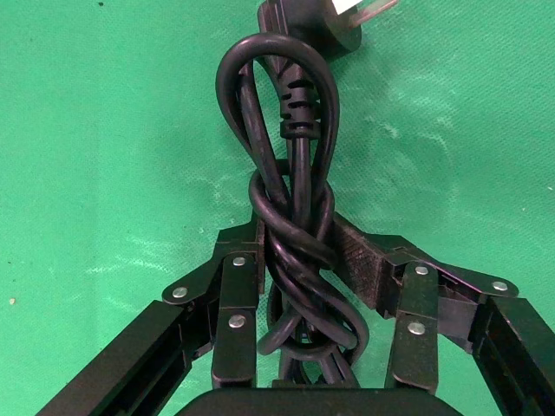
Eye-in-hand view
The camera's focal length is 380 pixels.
Depth of the point at (x=29, y=39) from the viewer, in centimetres? Answer in a sentence. Answer: The depth is 15.8 cm.
Depth of the point at (x=368, y=167) from the viewer, in centimetres? Answer in a sentence. Answer: The depth is 15.5 cm.
Depth of the point at (x=342, y=23) from the viewer, in centimetres? Answer in a sentence. Answer: The depth is 13.0 cm.
Depth of the point at (x=76, y=220) from the viewer, in centimetres? Answer in a sentence. Answer: The depth is 17.6 cm.
